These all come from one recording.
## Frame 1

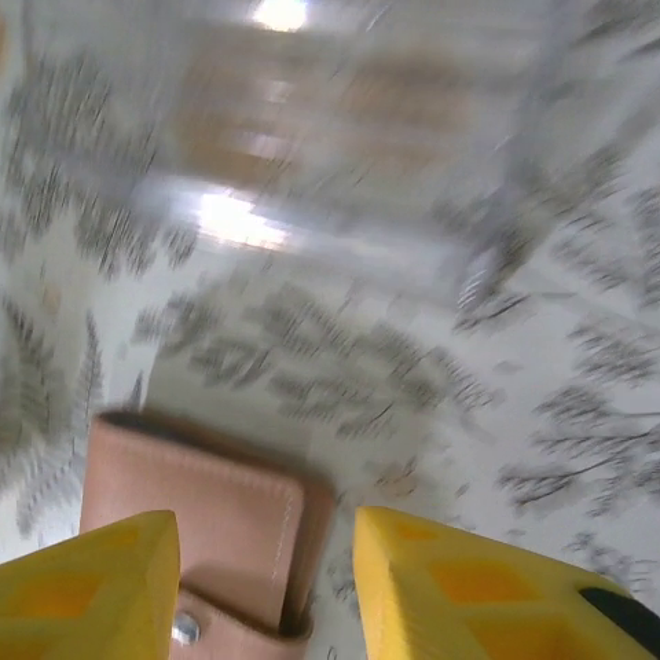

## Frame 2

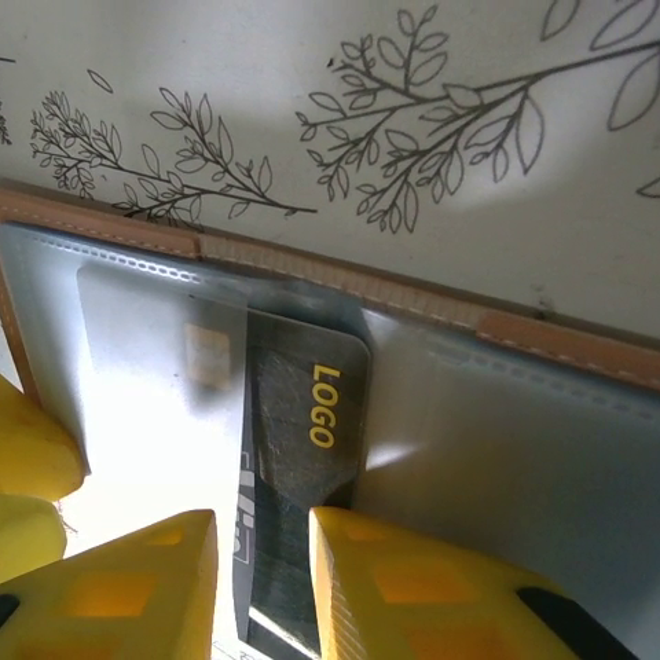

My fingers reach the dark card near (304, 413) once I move 6 millimetres right, 23 millimetres up and 3 millimetres forward.
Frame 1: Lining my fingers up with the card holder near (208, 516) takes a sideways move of 16 millimetres left.
